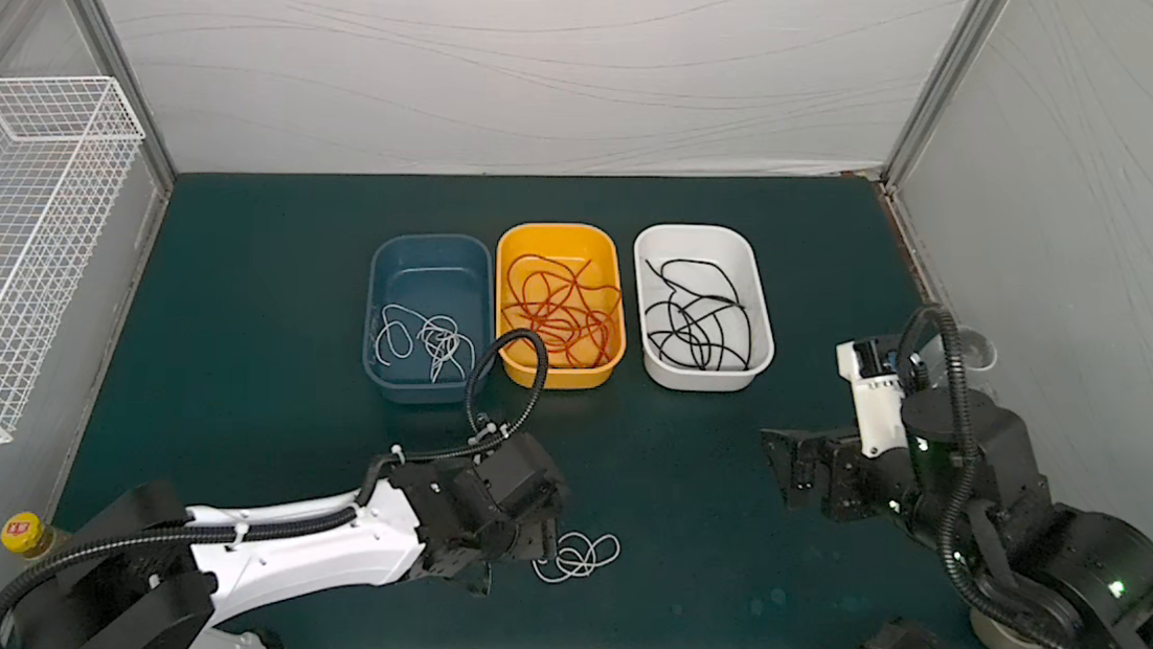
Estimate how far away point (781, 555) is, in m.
0.859
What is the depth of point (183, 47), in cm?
108.7
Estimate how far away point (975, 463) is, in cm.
48.0
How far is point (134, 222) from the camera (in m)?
1.191
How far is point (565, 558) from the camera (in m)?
0.851
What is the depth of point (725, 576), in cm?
83.6
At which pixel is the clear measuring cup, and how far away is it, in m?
(971, 340), 0.823 m
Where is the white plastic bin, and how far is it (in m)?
(706, 323), 1.048 m
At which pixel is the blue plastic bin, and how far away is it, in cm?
(431, 299), 108.2 cm
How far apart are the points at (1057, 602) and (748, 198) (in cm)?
84.0
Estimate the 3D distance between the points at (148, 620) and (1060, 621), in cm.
51.9
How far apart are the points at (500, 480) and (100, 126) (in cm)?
50.6
